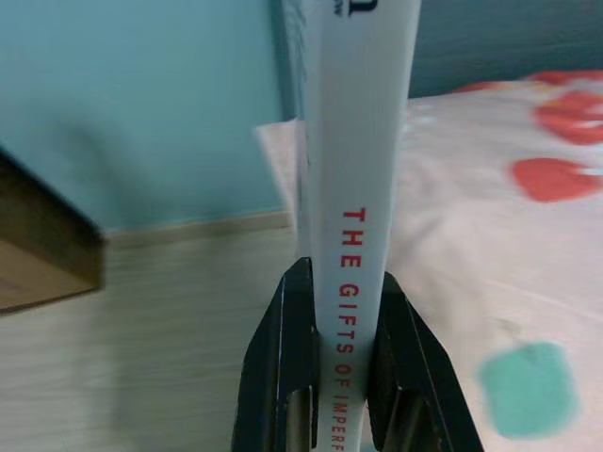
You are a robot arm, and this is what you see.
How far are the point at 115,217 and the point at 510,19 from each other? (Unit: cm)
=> 73.4 cm
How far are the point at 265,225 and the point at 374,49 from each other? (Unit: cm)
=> 78.2 cm
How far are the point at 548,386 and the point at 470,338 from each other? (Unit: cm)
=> 4.0 cm
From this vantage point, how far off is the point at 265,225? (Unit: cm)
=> 82.6 cm
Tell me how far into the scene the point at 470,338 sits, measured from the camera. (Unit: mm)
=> 203 mm
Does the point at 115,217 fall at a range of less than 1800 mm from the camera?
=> Yes
